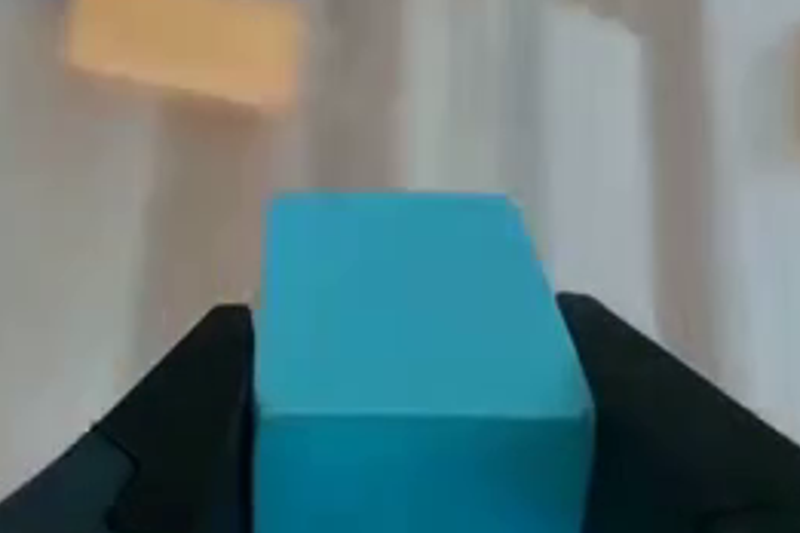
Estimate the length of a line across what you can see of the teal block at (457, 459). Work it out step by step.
Physical size ≈ 2.7 cm
Endpoints: (255, 459), (590, 459)
Apparent size = 590 − 255 = 335 px
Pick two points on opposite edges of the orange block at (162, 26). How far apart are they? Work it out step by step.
Physical size ≈ 6.8 cm
Endpoints: (68, 6), (298, 57)
Apparent size = √((298 − 68)² + (57 − 6)²) = 236 px
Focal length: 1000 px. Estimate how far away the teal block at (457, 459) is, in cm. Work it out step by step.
Distance from the camera = focal length × physical size / apparent size = 1000 × 2.7 / 335 = 8.1 cm
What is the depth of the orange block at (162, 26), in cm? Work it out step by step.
Distance from the camera = focal length × physical size / apparent size = 1000 × 6.8 / 236 = 28.8 cm
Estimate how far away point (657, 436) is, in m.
0.073
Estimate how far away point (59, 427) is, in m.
0.235
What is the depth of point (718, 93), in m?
0.383
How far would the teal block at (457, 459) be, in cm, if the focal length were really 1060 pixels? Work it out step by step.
Distance from the camera = focal length × physical size / apparent size = 1060 × 2.7 / 335 = 8.5 cm
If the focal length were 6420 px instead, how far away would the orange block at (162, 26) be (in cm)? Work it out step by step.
Distance from the camera = focal length × physical size / apparent size = 6420 × 6.8 / 236 = 185.0 cm
